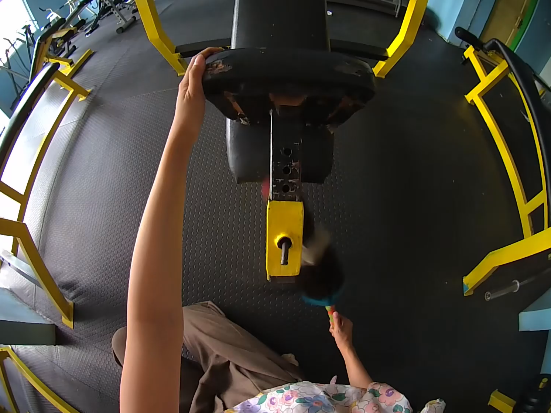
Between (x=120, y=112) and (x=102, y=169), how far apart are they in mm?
454

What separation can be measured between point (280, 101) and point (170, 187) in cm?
20.6

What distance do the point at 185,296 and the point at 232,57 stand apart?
2.491 feet

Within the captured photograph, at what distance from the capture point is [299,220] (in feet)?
1.213

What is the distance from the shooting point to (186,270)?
754 mm

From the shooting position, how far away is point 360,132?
0.991 meters

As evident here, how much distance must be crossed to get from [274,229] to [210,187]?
0.571 metres

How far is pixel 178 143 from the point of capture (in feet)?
0.786

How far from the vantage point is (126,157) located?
0.961 m

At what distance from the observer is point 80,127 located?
1.111 meters

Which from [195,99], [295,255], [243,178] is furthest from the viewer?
[243,178]

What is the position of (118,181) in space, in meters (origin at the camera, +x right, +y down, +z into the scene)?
(-0.755, -0.118, 0.906)

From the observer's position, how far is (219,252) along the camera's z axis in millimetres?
783

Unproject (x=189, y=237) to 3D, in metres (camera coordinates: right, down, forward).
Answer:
(-0.319, 0.113, 0.796)

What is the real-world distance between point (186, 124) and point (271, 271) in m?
0.277

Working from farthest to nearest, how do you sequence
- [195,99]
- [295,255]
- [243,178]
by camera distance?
[243,178]
[295,255]
[195,99]

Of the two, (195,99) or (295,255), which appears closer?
(195,99)

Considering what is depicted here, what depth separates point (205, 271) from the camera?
75.3 centimetres

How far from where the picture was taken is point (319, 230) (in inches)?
19.64

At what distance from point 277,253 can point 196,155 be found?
28.22 inches

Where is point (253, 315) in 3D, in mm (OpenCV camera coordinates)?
(-76, 370, 713)

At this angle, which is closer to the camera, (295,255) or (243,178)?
(295,255)
